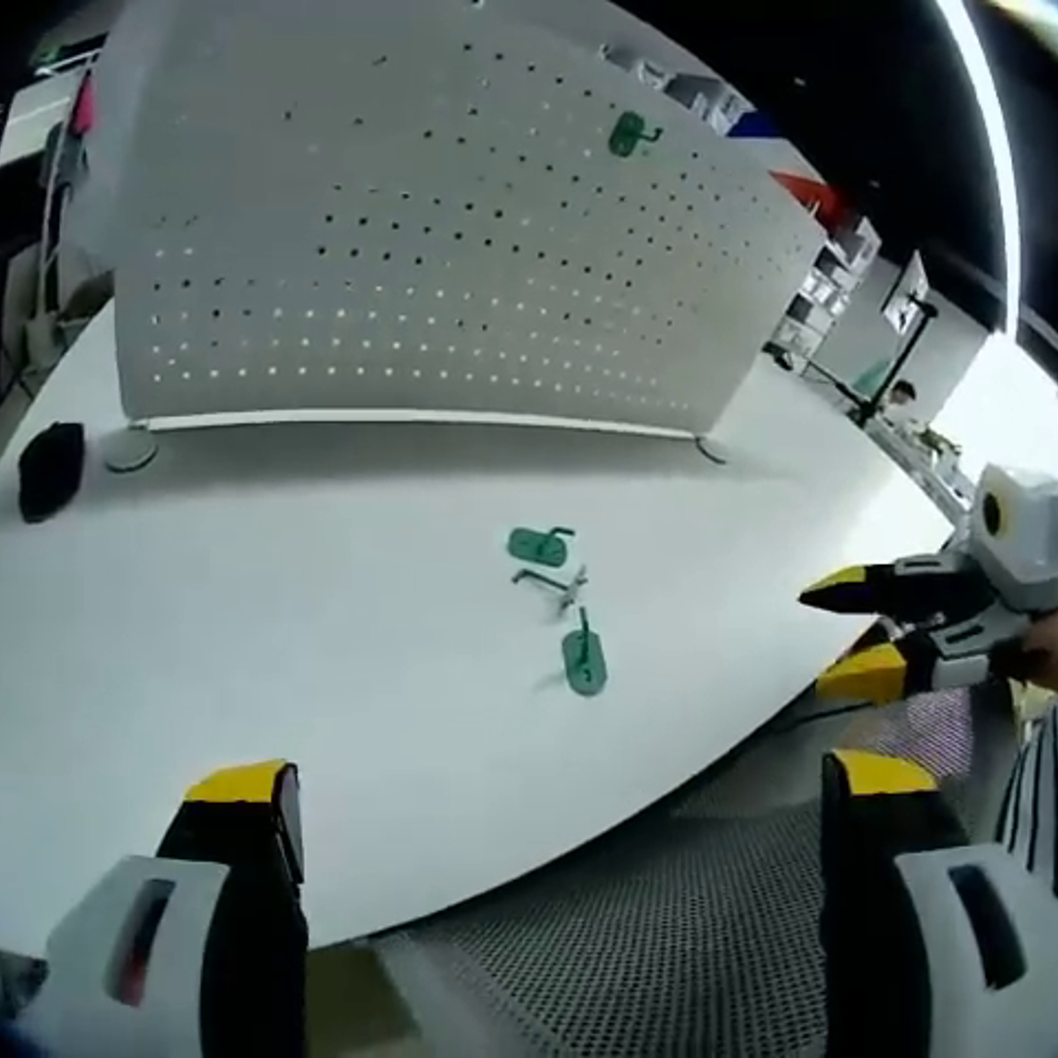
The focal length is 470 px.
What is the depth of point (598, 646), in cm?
30.6
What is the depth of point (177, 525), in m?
0.237
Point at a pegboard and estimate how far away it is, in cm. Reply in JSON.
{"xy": [400, 243], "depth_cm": 28.4}
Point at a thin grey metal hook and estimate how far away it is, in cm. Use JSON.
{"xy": [567, 591], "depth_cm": 32.4}
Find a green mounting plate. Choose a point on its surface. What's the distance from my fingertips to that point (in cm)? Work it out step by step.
Where the fingertips would meet: at (548, 725), depth ≈ 12.4 cm
Green mounting plate: at (538, 543), depth ≈ 35.2 cm
Forward = object depth - fingertip depth = 35.2 - 12.4 = 22.8 cm
Right of the fingertips ≈ -1.2 cm
Down from the fingertips ≈ -5.2 cm
Distance = √(forward² + right² + down²) = √(22.8² + (-1.2)² + (-5.2)²) = 23.4 cm
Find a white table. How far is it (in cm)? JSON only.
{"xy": [181, 662], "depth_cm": 18.6}
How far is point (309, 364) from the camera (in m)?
0.323
